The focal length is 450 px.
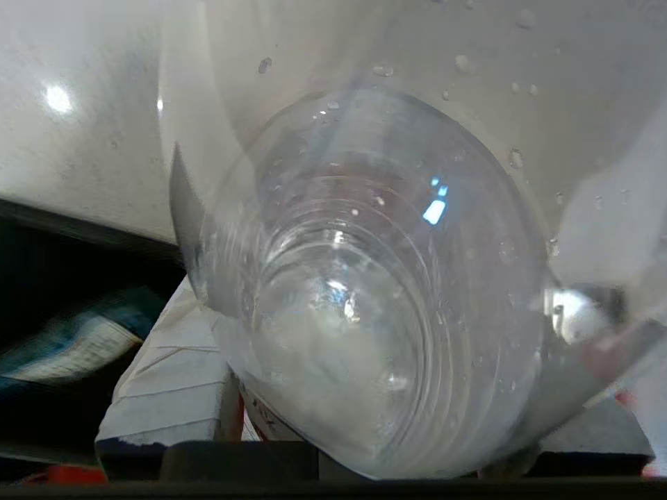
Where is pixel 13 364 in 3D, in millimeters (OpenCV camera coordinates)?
(-116, 41, 153)

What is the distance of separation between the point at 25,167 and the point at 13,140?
0.060 feet

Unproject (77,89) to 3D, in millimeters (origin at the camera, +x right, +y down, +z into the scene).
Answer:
(-149, -93, 249)

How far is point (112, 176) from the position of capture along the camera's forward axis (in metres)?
0.236

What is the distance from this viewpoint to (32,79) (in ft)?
0.810

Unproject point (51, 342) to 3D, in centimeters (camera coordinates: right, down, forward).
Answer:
(-10.5, 3.4, 15.8)

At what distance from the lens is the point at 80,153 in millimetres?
236

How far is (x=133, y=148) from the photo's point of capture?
0.798 ft

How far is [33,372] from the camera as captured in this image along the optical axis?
15.6cm

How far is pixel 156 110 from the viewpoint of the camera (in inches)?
9.96

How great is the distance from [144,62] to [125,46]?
17 millimetres

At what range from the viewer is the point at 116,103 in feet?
0.818

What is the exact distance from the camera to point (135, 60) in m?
0.260

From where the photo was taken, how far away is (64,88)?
0.813 ft
